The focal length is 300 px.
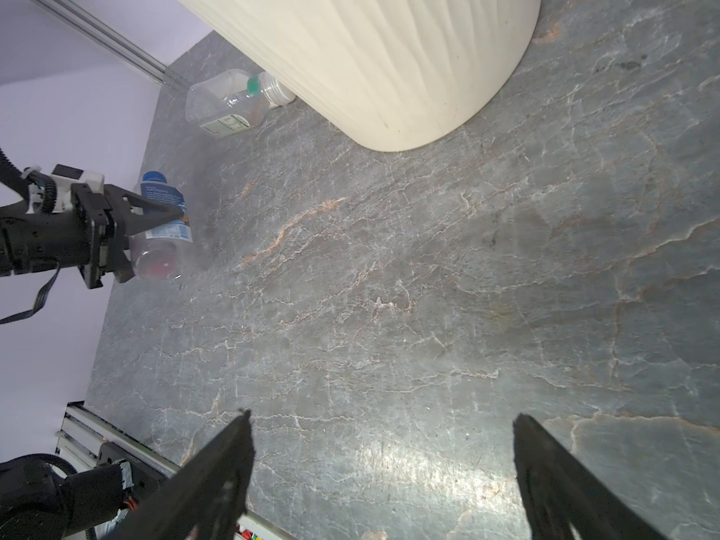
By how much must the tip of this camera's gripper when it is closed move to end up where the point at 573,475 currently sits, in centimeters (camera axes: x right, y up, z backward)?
(4.1, 0.4, 3.0)

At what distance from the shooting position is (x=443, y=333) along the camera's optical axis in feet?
0.766

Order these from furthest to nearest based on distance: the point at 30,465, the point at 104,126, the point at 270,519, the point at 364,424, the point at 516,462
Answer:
the point at 104,126
the point at 30,465
the point at 270,519
the point at 364,424
the point at 516,462

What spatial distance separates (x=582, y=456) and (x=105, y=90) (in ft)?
3.244

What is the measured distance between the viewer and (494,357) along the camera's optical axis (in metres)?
0.209

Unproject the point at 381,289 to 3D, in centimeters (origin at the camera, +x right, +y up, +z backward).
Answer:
(2.1, -1.6, -27.4)

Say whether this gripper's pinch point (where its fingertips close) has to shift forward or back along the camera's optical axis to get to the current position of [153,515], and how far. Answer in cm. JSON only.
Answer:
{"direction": "back", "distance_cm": 3.1}

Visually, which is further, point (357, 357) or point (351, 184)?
point (351, 184)

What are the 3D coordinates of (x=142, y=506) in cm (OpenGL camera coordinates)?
(-4.4, -4.5, -6.7)

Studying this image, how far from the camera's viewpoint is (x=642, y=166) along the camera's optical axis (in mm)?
176

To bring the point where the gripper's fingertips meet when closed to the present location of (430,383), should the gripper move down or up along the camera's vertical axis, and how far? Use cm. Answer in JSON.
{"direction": "down", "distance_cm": 3.4}

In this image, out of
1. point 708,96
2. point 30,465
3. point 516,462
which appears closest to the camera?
point 516,462

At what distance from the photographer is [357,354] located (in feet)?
0.909

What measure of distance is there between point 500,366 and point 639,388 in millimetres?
75

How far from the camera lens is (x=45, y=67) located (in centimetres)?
63.6

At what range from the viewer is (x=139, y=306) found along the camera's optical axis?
1.858 feet

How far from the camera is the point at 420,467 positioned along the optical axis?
0.745ft

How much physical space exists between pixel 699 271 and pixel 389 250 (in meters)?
0.203

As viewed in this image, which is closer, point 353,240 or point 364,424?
point 364,424

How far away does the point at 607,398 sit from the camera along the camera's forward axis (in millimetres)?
169

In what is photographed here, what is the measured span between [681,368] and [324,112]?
28.8 cm

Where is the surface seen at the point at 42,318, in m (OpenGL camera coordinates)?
(-0.586, -0.084, -0.612)

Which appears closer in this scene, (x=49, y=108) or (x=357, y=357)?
(x=357, y=357)

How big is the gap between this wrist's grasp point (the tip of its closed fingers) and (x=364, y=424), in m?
0.180

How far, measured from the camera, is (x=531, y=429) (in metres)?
0.081

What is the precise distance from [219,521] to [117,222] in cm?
36.1

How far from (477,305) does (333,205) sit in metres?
0.183
